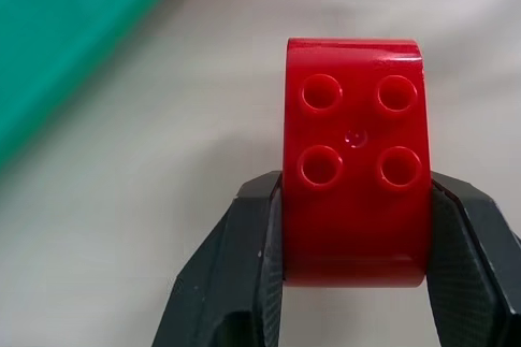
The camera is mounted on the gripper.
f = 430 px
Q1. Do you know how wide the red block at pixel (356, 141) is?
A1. The red block at pixel (356, 141) is approximately 3.0 centimeters in width.

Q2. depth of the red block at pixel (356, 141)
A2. The camera is separated from the red block at pixel (356, 141) by 9.0 centimeters.

